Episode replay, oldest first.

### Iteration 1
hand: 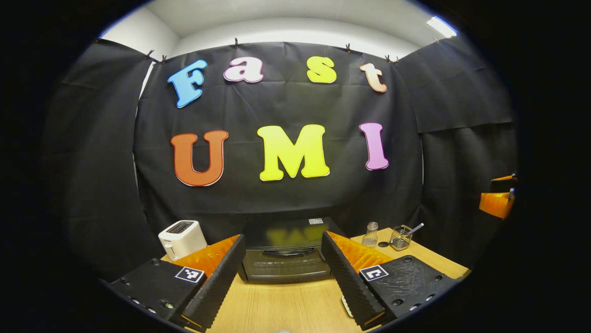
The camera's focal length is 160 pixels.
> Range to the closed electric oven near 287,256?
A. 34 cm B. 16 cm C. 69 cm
A
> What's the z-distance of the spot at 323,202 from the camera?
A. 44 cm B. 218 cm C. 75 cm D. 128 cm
C

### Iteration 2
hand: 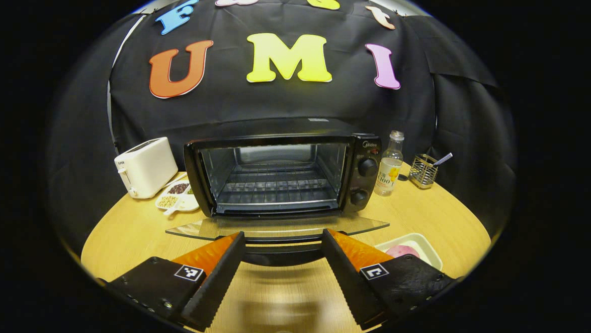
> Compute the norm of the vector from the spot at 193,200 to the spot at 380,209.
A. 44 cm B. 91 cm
A
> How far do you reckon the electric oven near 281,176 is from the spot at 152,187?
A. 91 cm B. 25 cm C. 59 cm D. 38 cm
D
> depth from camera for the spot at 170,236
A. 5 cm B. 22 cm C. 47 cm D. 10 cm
B

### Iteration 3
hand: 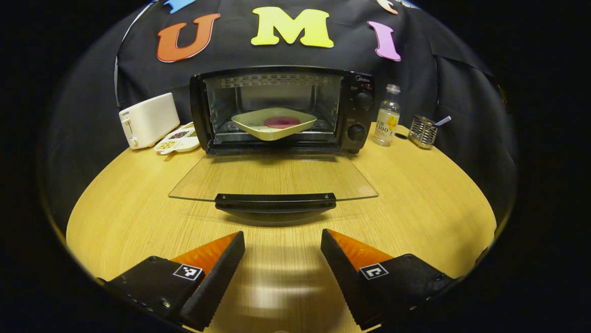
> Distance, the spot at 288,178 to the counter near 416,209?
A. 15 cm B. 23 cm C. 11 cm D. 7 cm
B
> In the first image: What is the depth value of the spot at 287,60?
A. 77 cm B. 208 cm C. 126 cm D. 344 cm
A
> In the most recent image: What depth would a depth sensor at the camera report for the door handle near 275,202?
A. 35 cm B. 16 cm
B
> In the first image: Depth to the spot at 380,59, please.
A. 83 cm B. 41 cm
A
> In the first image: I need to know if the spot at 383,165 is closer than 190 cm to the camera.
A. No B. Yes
B
